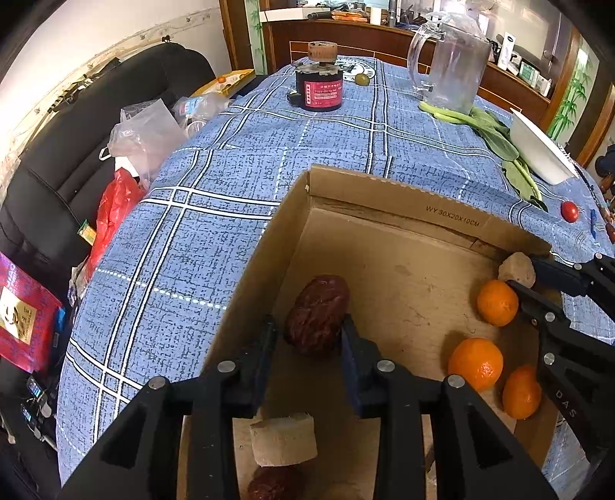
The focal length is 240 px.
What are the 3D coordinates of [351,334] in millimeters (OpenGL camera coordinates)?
(19, -33, -98)

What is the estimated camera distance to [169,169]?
192mm

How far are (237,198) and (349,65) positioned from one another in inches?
14.88

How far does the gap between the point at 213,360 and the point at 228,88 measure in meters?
1.004

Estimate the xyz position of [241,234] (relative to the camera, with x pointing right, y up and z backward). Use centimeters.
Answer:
(-4.6, 1.8, -16.4)

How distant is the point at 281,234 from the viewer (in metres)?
0.132

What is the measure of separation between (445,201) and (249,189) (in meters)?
0.145

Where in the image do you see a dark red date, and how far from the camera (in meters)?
(317,314), 0.109 meters

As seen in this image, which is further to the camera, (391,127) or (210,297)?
(391,127)

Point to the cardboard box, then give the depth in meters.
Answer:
(384,215), 0.155 meters

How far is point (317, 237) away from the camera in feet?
0.523

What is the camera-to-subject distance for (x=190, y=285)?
0.476 ft

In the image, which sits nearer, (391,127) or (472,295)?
(472,295)

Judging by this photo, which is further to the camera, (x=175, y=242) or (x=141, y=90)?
(x=141, y=90)

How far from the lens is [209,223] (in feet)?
0.551

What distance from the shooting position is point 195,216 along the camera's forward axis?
16.9cm

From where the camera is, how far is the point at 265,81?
0.975 feet

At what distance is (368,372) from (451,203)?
0.115m

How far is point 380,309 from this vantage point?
13.3cm
